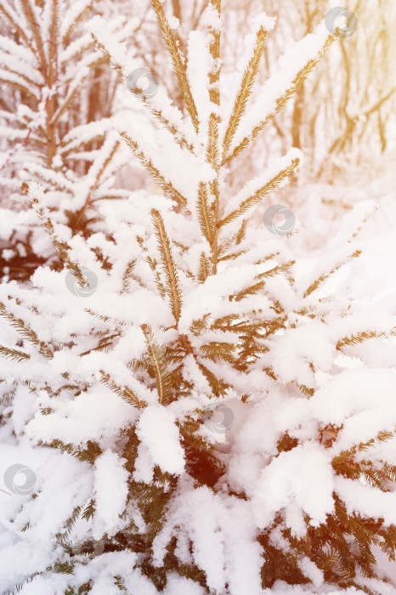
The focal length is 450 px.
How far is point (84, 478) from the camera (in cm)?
88.5
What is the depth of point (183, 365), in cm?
91.5
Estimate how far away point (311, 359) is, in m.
0.881
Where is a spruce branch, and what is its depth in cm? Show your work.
Pixel: (245, 91)
Edges: (223, 159), (263, 28)
Size in the image = sqrt((263 - 223)**2 + (159 - 28)**2) = 137 px
Real size ~ 24.0 cm
Distance from the camera = focal length * real size / size in the image = 450 * 24.0 / 137 = 78.8 cm
